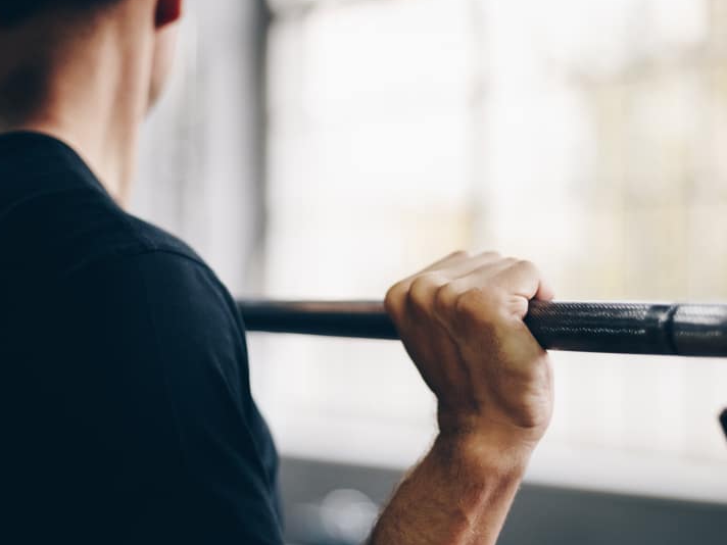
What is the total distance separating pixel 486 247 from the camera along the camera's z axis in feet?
11.8

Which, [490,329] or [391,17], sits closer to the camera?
[490,329]

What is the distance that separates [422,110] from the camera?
12.9ft

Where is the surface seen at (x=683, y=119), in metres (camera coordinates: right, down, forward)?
(1.07, -0.51, 3.09)

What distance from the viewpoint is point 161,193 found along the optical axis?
13.7 feet

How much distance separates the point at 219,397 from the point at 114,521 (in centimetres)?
10

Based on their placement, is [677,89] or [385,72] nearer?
[677,89]

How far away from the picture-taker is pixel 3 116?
84 centimetres

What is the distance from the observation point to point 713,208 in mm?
3013

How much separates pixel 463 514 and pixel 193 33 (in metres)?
3.96

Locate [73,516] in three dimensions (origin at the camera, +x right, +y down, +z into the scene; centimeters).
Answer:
(-19, 16, 62)

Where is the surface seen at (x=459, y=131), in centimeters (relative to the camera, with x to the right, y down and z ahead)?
(39, -57, 378)

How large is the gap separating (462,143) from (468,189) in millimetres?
194

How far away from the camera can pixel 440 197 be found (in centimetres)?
384

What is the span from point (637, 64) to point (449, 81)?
878 mm

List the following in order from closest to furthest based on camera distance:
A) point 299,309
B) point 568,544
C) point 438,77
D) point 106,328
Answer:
point 106,328, point 299,309, point 568,544, point 438,77

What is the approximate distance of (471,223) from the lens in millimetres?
3701

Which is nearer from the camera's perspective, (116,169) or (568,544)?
(116,169)

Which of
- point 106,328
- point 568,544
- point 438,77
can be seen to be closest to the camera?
point 106,328

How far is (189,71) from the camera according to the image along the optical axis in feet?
14.2

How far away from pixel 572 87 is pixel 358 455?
1626mm

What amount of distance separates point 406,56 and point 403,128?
0.30 m

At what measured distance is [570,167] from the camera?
3.36 m
